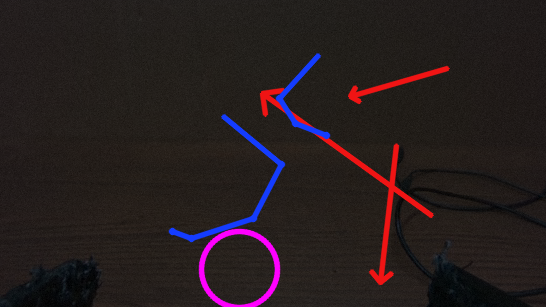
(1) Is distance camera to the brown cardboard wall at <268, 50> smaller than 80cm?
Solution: yes
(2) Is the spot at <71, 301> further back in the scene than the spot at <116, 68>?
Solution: no
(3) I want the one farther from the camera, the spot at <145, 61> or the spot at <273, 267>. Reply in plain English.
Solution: Of the spot at <145, 61> and the spot at <273, 267>, the more distant from the viewpoint is the spot at <145, 61>.
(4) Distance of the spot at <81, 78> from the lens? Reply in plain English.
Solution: The estimated depth of the spot at <81, 78> from the camera is 62.5cm.
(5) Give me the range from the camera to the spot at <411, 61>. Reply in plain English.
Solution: By my estimate, the spot at <411, 61> is 56.1cm from the camera.
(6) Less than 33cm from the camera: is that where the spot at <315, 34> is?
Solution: no
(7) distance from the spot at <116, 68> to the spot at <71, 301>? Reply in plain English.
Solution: The 3D distance between the spot at <116, 68> and the spot at <71, 301> comes to 60.8cm.
